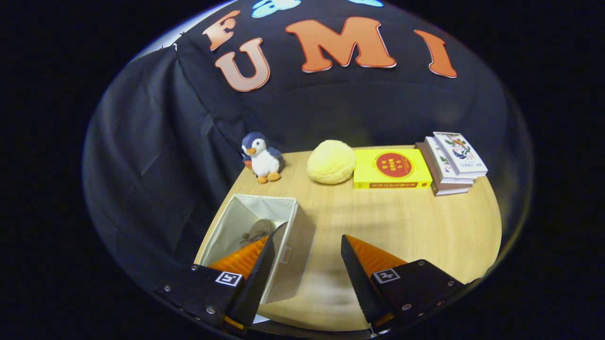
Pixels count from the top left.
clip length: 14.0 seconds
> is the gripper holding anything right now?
no, its fingers are open with nothing between them.
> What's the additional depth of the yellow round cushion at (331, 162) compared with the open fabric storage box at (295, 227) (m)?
0.179 meters
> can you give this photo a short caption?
gripper over a tabletop of assorted items
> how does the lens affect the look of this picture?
it's a wide fisheye view, with curved edges and black corners.
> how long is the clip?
the clip is 14.0 seconds long.
